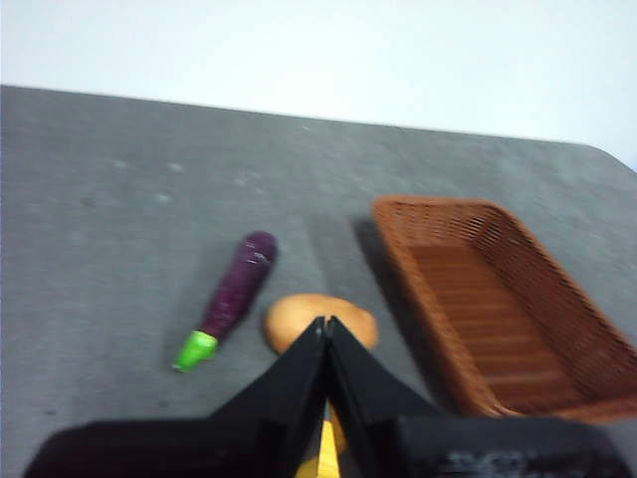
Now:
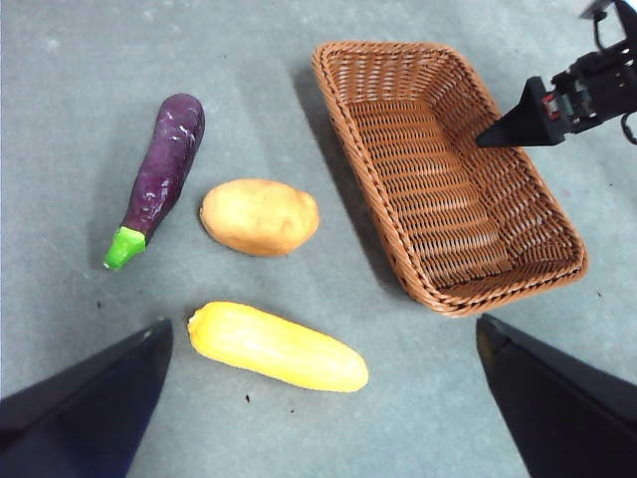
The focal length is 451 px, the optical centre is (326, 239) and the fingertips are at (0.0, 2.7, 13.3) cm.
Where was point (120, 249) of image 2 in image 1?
[192, 351]
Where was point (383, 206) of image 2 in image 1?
[442, 323]
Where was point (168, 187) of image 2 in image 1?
[242, 300]
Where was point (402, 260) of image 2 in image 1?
[463, 374]
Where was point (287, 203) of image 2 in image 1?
[347, 314]
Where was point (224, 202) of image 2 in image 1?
[290, 308]
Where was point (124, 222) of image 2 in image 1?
[198, 327]
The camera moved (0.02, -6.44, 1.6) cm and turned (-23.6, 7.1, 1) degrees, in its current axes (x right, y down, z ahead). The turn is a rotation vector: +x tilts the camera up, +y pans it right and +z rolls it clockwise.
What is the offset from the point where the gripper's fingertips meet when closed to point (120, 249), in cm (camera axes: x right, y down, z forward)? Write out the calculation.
Same point in image 1: (192, 351)
Lens distortion: small
Without the rotation = (192, 351) rotated by (23.6, -7.1, -1) degrees = (131, 166)
Parallax in y = 166 − 249 = -83 px
Pixels from centre = 166 − 239 = -73 px
Depth = (focal length × move down − pixels from centre × move ahead) ÷ parallax = (451 × (-6.44) − (-73) × 1.6) ÷ (-83) = (-2904.44 − (-116.8)) ÷ (-83) = -2787.64 ÷ (-83) = 33.6 cm
Right of the camera ≈ -15.1 cm
Down from the camera ≈ 0.7 cm
From the fingertips = (right, down, depth) − fingertips = (-15.1, 0.7, 33.6) − (0.0, 2.7, 13.3) = (-15.1, -2.0, 20.3) cm
Between the fingers? no
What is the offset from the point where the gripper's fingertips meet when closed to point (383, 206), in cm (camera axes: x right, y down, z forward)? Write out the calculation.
Same point in image 1: (442, 323)
Lens distortion: small
Without the rotation = (442, 323) rotated by (23.6, -7.1, -1) degrees = (384, 133)
Parallax in y = 133 − 206 = -73 px
Pixels from centre = 133 − 239 = -106 px
Depth = (focal length × move down − pixels from centre × move ahead) ÷ parallax = (451 × (-6.44) − (-106) × 1.6) ÷ (-73) = (-2904.44 − (-169.6)) ÷ (-73) = -2734.84 ÷ (-73) = 37.5 cm
Right of the camera = (x − centre x) × depth ÷ focal length = (383 − 326) × 37.5 ÷ 451 = 4.7 cm
Down from the camera = (y − centre y) × depth ÷ focal length = (206 − 239) × 37.5 ÷ 451 = -2.7 cm
From the fingertips = (right, down, depth) − fingertips = (4.7, -2.7, 37.5) − (0.0, 2.7, 13.3) = (4.7, -5.4, 24.2) cm
Between the fingers? no
